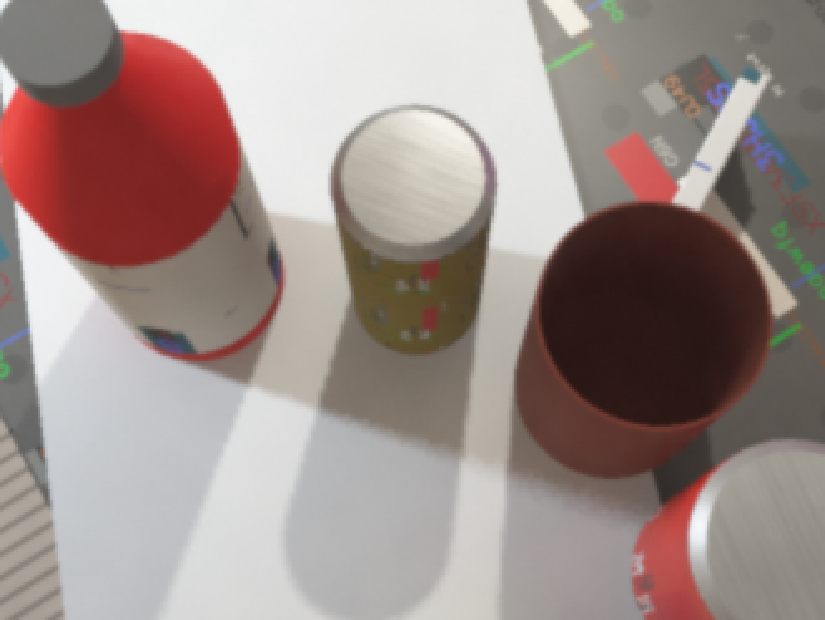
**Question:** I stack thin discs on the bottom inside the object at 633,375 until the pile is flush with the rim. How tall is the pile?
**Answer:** about 105 millimeters

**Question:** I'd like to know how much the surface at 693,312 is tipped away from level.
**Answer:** about 90°

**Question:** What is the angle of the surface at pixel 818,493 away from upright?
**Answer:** about 90°

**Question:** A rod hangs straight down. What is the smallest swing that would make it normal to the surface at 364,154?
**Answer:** about 1°

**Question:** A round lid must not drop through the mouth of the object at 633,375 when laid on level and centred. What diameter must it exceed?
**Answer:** about 74 millimeters

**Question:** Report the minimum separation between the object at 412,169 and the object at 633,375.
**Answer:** about 21 millimeters

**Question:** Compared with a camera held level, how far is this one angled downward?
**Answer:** about 75°

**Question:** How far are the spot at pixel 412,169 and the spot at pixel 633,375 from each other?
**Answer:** about 160 millimeters

